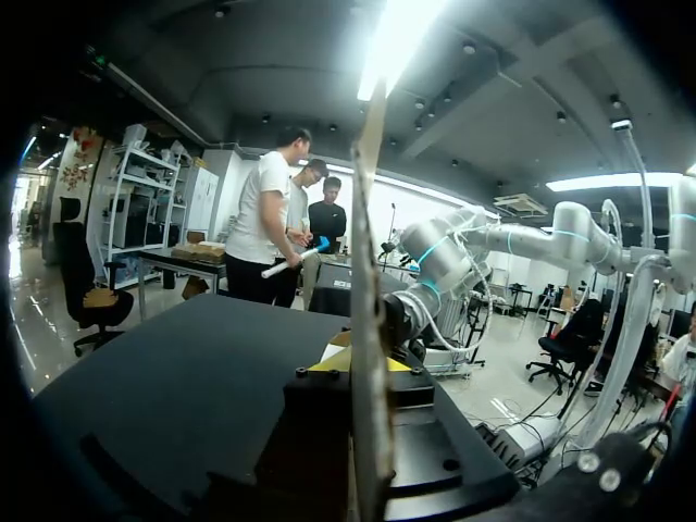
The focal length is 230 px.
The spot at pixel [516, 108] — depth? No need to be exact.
199 cm
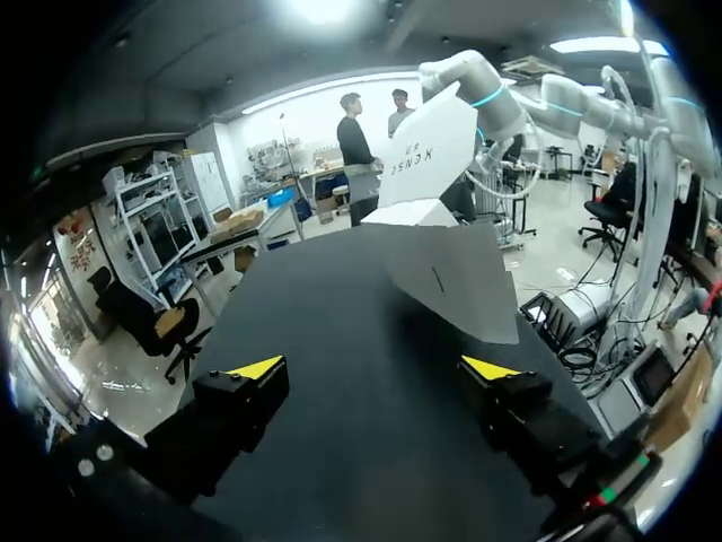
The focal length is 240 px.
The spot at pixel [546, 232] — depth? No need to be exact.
208 cm
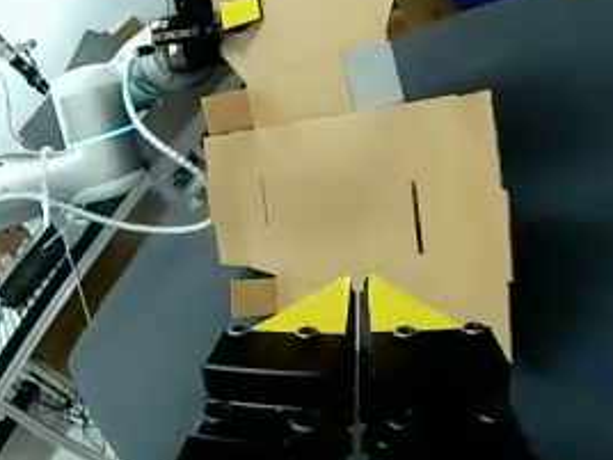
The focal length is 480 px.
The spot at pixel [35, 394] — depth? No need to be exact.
247 cm
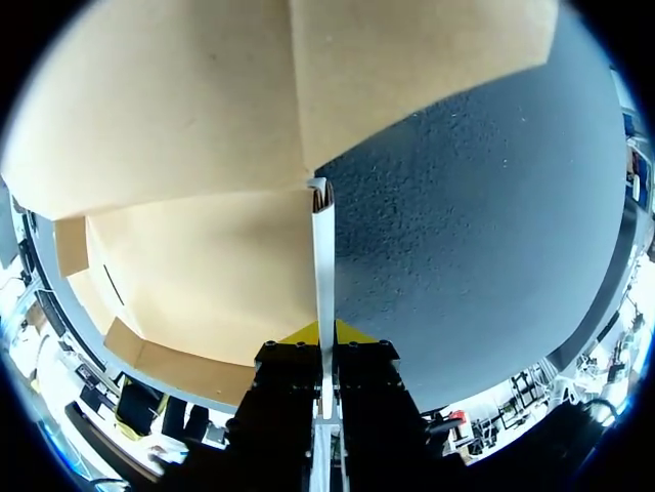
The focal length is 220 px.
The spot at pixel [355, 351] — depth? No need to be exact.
8 cm
